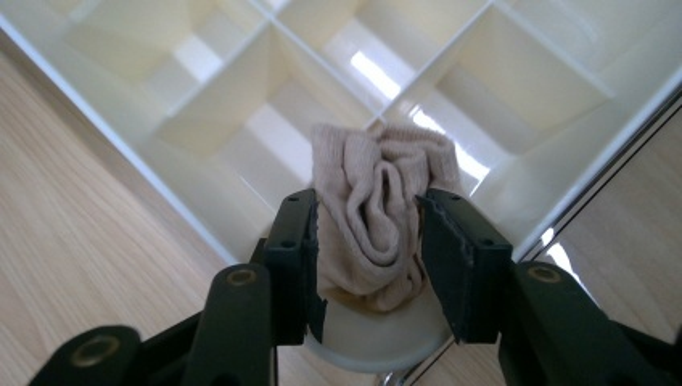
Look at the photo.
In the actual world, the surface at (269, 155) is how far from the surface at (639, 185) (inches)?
7.1
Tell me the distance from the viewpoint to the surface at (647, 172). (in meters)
0.167
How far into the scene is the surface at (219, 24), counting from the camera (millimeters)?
185
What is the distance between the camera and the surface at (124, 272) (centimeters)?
17.4
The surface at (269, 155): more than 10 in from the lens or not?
No
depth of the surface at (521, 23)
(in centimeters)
13.0
